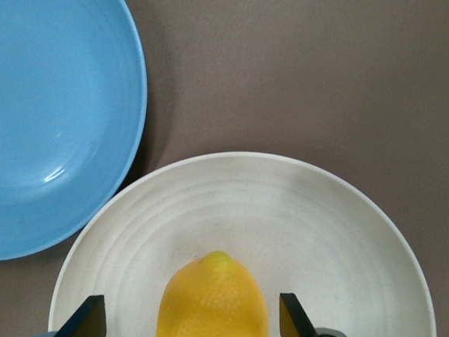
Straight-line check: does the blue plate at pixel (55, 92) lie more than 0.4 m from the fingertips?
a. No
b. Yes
a
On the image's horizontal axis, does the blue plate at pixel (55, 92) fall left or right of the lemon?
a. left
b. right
a
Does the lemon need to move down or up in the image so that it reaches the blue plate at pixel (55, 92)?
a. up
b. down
a
